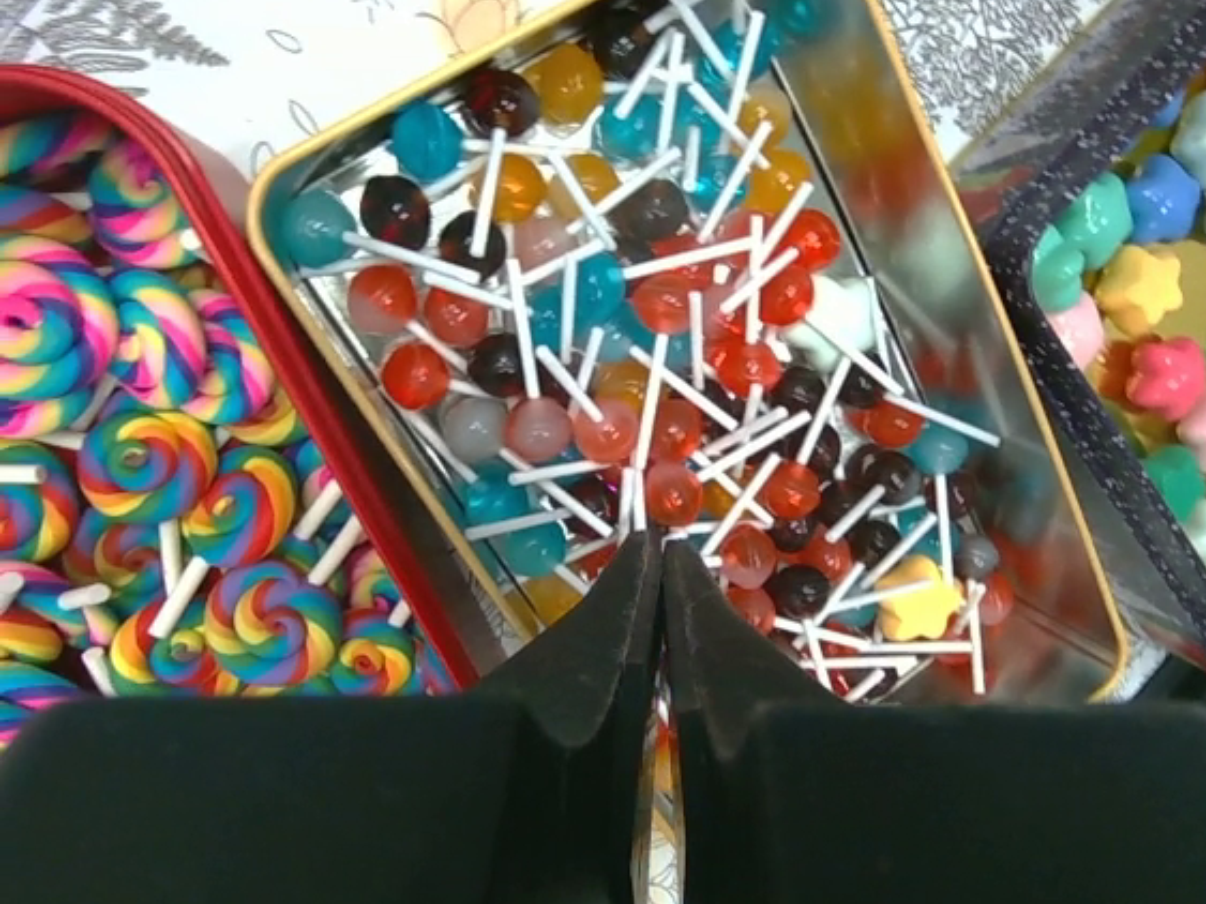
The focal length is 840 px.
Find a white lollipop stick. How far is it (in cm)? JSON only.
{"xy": [198, 566], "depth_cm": 16.4}
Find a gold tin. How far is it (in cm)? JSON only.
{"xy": [1059, 650], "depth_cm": 22.0}
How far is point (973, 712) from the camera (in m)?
0.033
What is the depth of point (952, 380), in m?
0.202
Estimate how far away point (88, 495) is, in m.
0.161
